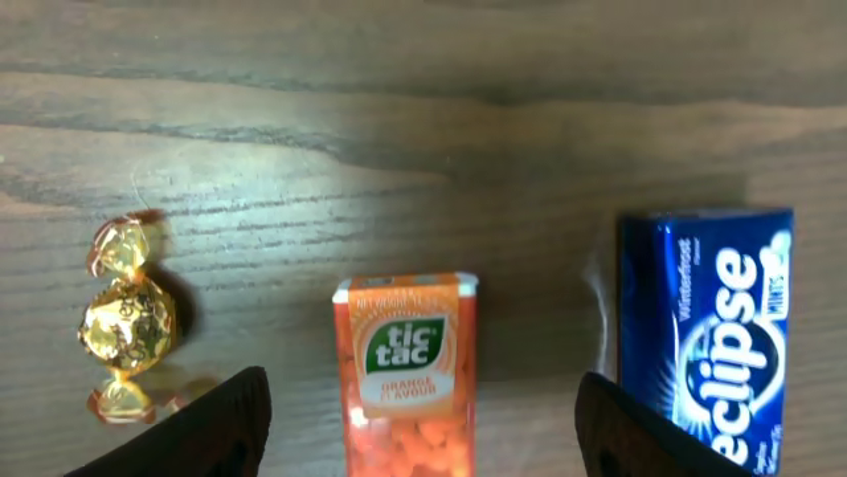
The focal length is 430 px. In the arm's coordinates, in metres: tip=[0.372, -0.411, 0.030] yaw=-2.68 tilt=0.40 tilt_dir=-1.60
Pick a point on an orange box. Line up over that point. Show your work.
Orange box: pixel (404, 351)
Where the gripper would land: (407, 368)
Offset right in the image ≈ -0.001 m
Offset up in the image ≈ 0.005 m
Image right, in the arm's axes = (cos(yaw), sin(yaw)) = (cos(-2.68), sin(-2.68)) = (-0.895, -0.445)
Image up, in the arm's axes = (-sin(yaw), cos(yaw)) = (0.445, -0.895)
Move = offset right × image right + offset up × image up = -0.001 × (-0.895, -0.445) + 0.005 × (0.445, -0.895) = (0.003, -0.004) m
New position = tip + move = (0.372, -0.411) + (0.003, -0.004) = (0.375, -0.415) m
Length of the move = √(0.003² + (-0.004)²) = 0.005 m
Already lined up (within 0.02 m)? 0.005 < 0.02, so yes
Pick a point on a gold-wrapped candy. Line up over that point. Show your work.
Gold-wrapped candy: pixel (125, 325)
Where the gripper would land: (407, 368)
Offset right in the image ≈ -0.074 m
Offset up in the image ≈ 0.011 m
Image right, in the arm's axes = (cos(yaw), sin(yaw)) = (cos(-2.68), sin(-2.68)) = (-0.895, -0.445)
Image up, in the arm's axes = (-sin(yaw), cos(yaw)) = (0.445, -0.895)
Move = offset right × image right + offset up × image up = -0.074 × (-0.895, -0.445) + 0.011 × (0.445, -0.895) = (0.071, 0.023) m
New position = tip + move = (0.372, -0.411) + (0.071, 0.023) = (0.443, -0.388) m
Length of the move = √(0.071² + 0.023²) = 0.075 m
Already lined up (within 0.02 m)? 0.075 ≥ 0.02, so no
